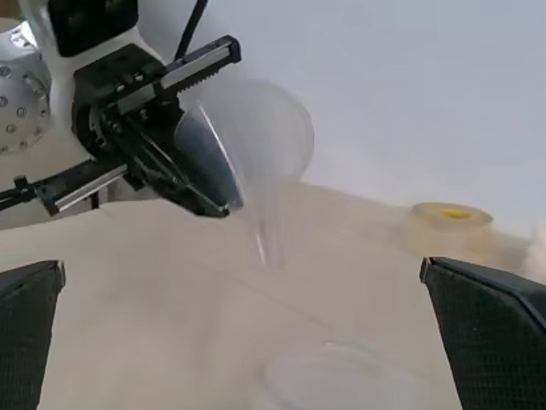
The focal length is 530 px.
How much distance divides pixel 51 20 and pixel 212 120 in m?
0.08

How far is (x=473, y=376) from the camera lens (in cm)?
8.6

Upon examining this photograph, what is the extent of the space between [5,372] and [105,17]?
0.660ft

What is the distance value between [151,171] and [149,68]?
49 millimetres

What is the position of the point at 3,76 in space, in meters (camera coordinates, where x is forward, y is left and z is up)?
(0.285, 0.150, 0.072)

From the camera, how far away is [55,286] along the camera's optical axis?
0.314 feet

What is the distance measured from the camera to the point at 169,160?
229 millimetres

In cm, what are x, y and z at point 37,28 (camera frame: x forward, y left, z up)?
(23.4, 10.6, 7.9)

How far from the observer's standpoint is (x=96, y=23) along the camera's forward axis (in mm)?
234

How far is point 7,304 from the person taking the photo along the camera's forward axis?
0.07 metres

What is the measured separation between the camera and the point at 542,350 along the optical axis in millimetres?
70

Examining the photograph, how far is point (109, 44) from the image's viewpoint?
0.808 ft

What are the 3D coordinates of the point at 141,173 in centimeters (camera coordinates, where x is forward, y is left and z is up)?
(24.1, 6.1, 1.4)

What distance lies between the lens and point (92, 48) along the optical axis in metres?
0.24

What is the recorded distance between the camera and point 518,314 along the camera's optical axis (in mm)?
75
